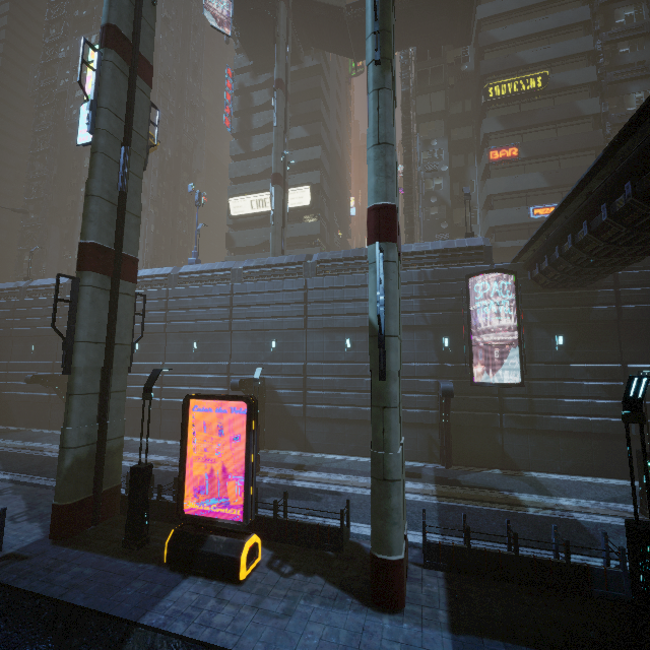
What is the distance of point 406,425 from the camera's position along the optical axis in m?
20.2

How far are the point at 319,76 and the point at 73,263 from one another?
44484 millimetres

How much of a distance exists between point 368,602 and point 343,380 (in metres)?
13.8

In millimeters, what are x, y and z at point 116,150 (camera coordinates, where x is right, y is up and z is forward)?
(-8283, 6913, 12898)

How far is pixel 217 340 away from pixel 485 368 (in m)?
18.6

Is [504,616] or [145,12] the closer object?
[504,616]

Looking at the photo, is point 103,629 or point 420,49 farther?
point 420,49

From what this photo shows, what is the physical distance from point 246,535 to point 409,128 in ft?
130

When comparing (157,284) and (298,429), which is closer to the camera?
(298,429)

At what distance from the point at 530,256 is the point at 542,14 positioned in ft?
96.7

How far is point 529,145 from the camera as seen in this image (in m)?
28.9

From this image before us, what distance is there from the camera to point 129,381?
86.9 ft

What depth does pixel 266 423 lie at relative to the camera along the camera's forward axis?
75.0ft

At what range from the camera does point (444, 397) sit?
57.0 feet

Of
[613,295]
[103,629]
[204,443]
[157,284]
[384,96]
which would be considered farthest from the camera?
[157,284]

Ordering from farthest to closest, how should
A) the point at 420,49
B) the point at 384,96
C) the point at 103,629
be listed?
the point at 420,49 > the point at 384,96 > the point at 103,629

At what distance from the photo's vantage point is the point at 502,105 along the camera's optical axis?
30312mm

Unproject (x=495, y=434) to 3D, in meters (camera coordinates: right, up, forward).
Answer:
(9.82, -6.30, 18.77)

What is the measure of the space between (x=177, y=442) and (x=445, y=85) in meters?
41.6

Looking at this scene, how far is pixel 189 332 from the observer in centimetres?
2555

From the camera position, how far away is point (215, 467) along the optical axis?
18375 mm

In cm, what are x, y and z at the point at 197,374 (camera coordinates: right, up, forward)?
(-979, -378, 2497)

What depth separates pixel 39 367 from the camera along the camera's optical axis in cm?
2962
